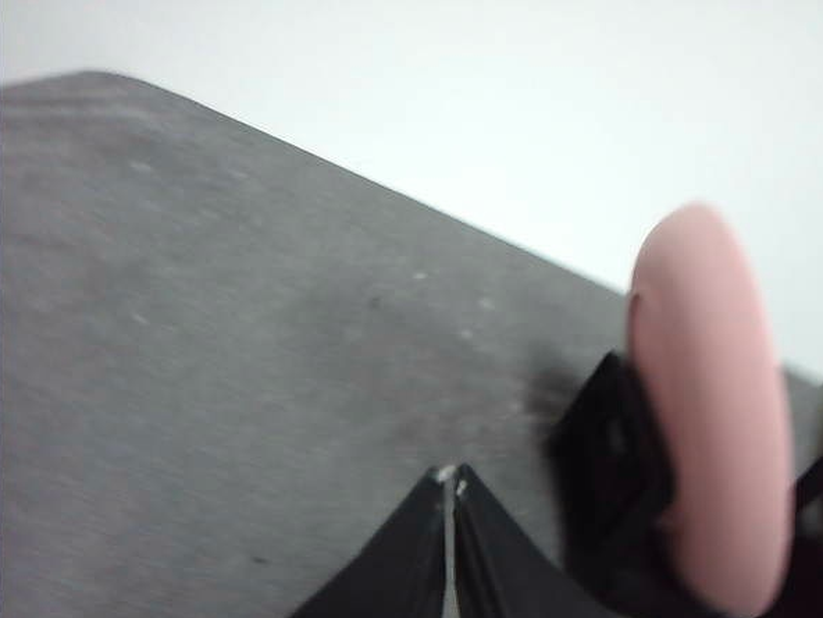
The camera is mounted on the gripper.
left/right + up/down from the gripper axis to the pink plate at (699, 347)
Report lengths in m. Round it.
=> Shift 0.10 m right and 0.02 m down.
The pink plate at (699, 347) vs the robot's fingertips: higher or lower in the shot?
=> The pink plate at (699, 347) is higher in the shot.
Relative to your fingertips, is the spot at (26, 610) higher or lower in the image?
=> The spot at (26, 610) is lower in the image.
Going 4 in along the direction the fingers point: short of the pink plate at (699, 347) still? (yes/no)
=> Yes.
